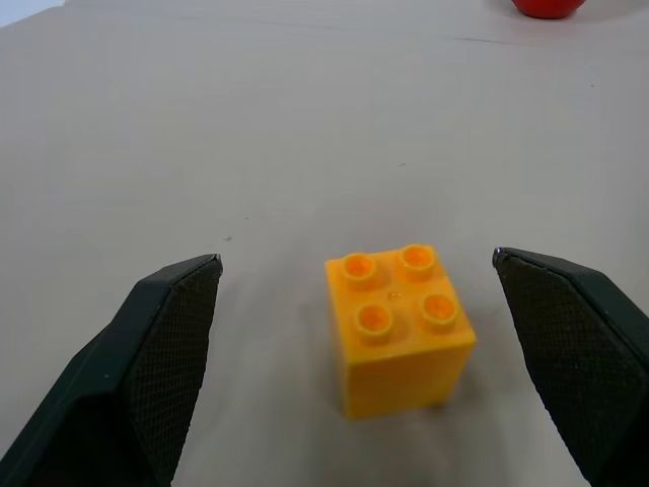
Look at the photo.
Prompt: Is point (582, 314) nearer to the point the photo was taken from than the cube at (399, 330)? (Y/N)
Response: Y

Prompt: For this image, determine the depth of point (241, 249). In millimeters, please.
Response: 150 millimeters

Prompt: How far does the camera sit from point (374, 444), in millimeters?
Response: 105 millimeters

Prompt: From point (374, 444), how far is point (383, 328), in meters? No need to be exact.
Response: 0.04 meters

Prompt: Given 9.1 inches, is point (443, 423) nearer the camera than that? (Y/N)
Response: Y

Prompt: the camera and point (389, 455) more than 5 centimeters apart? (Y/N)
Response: Y

